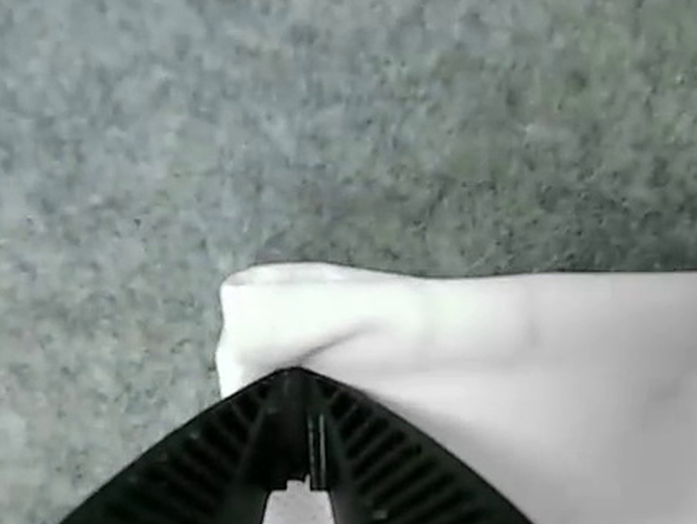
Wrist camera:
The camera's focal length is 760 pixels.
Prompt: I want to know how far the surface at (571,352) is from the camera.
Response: Roughly 11.7 cm

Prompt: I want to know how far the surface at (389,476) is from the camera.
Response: Roughly 10.1 cm

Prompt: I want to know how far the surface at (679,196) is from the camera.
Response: Roughly 11.5 cm

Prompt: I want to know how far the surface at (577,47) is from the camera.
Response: Roughly 10.8 cm

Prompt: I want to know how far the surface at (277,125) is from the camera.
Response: Roughly 10.9 cm

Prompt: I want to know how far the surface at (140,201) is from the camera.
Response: Roughly 11.2 cm

